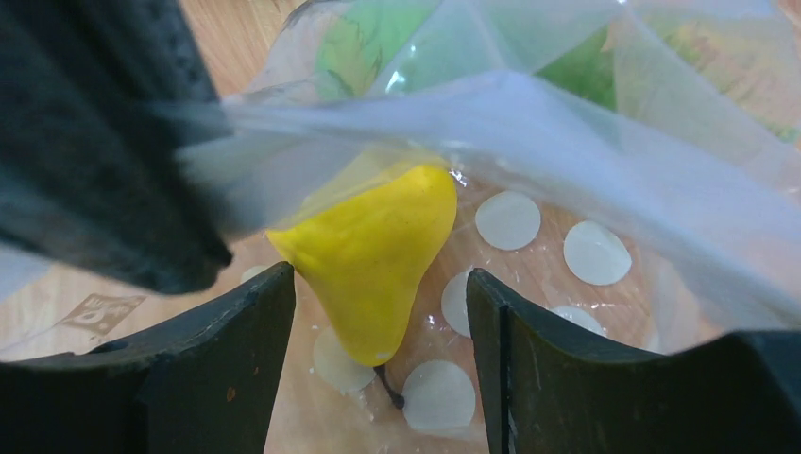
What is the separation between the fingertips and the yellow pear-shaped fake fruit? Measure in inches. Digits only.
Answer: 1
